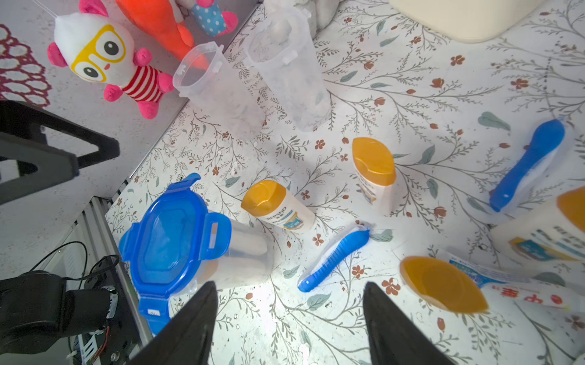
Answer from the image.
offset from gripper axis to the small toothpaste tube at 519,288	19.3 cm right, then 6.7 cm down
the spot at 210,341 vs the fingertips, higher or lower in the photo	Lower
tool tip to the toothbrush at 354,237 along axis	12.2 cm
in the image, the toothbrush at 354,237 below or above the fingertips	Above
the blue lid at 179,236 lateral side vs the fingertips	Left
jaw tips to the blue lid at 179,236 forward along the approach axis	6.9 cm
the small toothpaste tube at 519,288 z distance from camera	17.3 cm
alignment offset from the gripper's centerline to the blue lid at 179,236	9.3 cm left, then 2.9 cm down
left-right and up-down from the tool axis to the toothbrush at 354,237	7.3 cm right, then 7.6 cm down
